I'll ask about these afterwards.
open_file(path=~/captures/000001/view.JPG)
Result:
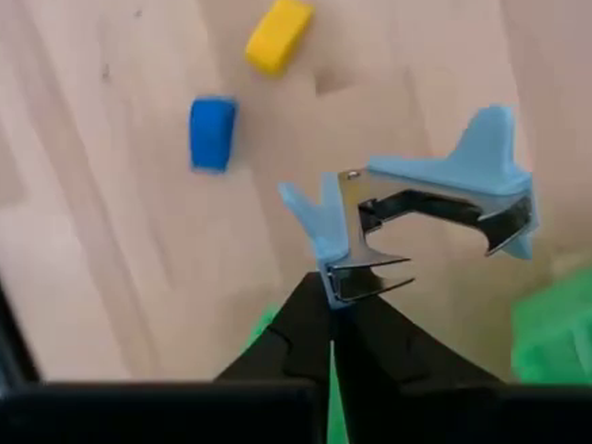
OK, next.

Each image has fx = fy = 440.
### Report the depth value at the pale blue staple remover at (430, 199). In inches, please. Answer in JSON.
{"answer_in": 3.6}

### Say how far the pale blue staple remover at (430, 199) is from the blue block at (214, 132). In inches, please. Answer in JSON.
{"answer_in": 5.8}

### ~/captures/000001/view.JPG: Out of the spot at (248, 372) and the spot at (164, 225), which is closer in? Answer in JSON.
{"answer": "spot at (248, 372)"}

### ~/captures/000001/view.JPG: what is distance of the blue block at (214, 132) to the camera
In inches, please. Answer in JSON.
{"answer_in": 8.5}

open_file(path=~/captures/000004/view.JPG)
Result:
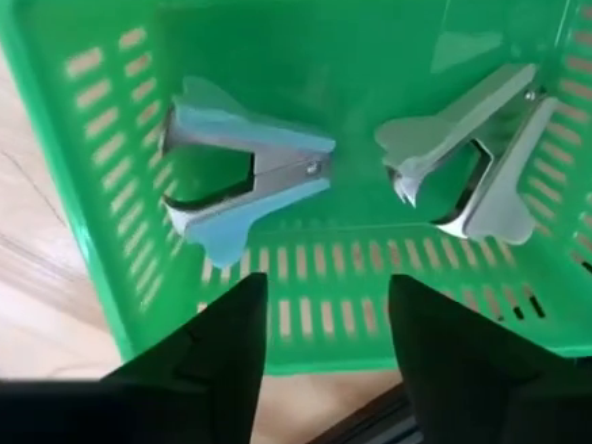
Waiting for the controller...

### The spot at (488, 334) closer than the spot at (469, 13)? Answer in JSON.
{"answer": true}

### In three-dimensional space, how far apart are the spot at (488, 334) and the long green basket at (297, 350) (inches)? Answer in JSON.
{"answer_in": 2.7}

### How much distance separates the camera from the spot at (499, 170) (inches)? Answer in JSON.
{"answer_in": 5.5}

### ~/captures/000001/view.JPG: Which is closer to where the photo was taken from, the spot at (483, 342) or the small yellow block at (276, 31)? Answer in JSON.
{"answer": "small yellow block at (276, 31)"}

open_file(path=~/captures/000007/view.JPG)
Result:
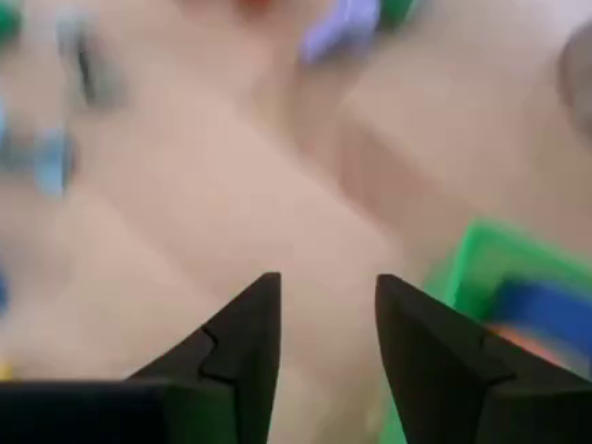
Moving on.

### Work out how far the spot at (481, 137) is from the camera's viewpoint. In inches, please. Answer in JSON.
{"answer_in": 11.1}

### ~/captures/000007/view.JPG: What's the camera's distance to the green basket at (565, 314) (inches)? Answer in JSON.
{"answer_in": 7.9}

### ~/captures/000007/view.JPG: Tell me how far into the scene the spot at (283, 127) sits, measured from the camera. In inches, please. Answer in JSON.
{"answer_in": 10.3}

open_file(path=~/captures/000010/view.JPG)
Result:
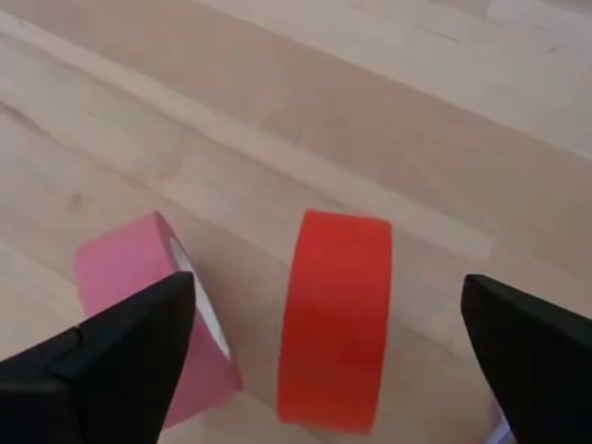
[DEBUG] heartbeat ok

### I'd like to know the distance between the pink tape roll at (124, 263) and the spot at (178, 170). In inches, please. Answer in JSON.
{"answer_in": 3.0}

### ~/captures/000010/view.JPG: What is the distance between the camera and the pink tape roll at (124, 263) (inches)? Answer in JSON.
{"answer_in": 4.5}

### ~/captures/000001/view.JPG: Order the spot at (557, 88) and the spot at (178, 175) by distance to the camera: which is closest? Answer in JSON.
{"answer": "spot at (557, 88)"}

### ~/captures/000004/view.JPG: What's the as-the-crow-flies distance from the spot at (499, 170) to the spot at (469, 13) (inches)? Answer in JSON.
{"answer_in": 1.9}

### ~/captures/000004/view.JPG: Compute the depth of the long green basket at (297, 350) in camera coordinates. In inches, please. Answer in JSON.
{"answer_in": 5.2}

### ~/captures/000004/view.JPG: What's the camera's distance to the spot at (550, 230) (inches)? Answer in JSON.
{"answer_in": 5.9}

